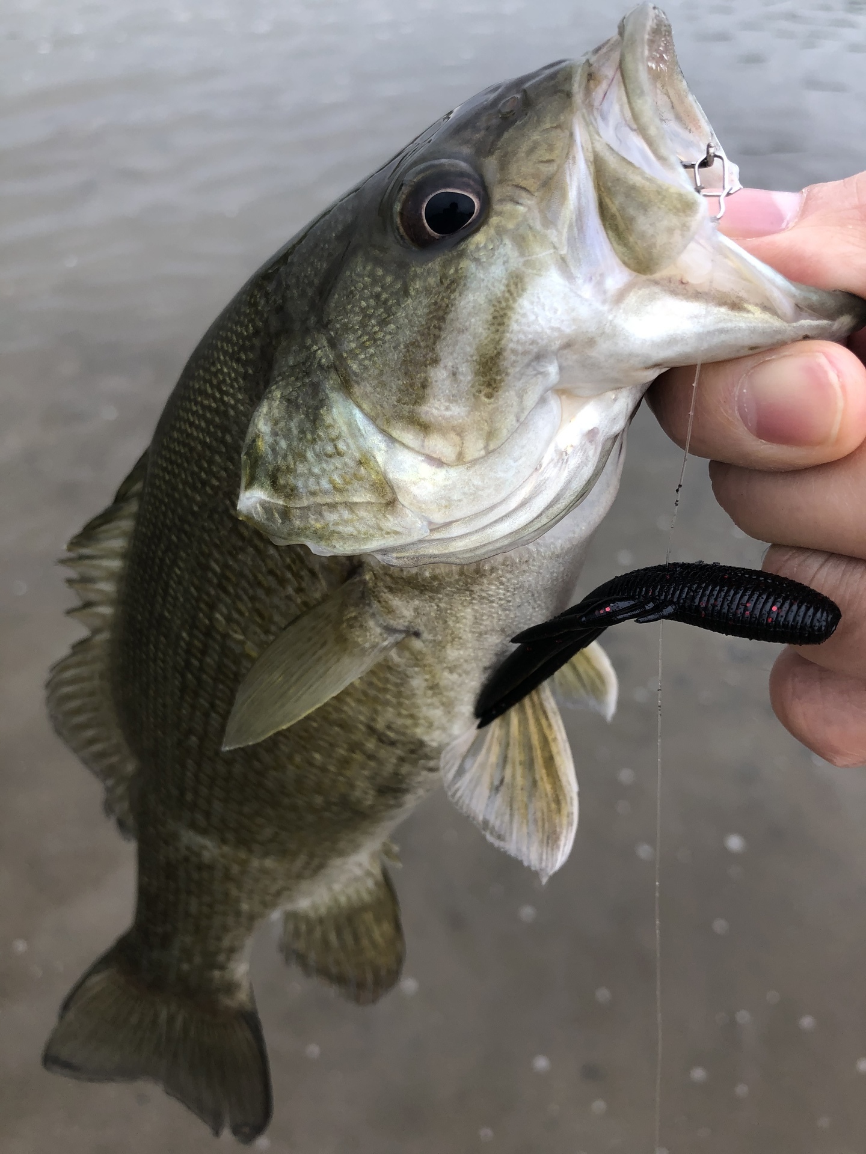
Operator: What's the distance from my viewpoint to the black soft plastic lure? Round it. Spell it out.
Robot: Eighteen centimetres
